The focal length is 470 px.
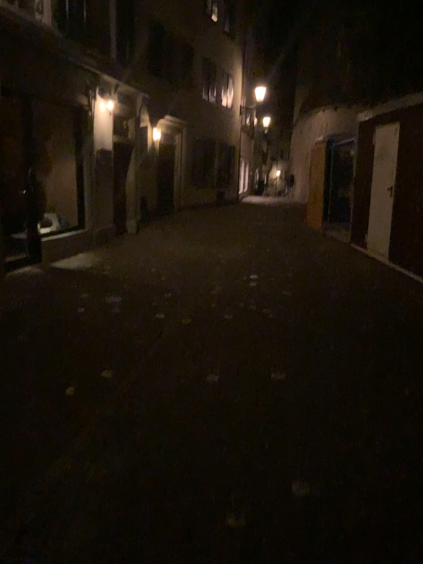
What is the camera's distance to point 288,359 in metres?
3.57

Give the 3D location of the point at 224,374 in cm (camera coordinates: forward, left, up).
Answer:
(331, -10, -70)

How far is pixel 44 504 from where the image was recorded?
2078 mm

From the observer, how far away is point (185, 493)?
2.15 meters

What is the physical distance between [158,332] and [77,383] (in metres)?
1.10

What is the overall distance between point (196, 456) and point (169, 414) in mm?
436

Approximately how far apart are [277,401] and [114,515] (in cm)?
127

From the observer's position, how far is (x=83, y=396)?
297 centimetres

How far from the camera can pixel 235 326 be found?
169 inches

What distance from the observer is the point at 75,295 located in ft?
16.1

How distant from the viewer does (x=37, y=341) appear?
3.72 m

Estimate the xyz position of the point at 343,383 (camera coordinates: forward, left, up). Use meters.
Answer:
(3.17, -0.90, -0.73)

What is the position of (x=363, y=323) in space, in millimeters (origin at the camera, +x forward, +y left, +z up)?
(4336, -1410, -443)

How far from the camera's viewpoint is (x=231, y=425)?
2.67 m

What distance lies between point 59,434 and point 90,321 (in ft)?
5.71

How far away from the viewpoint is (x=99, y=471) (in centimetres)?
229
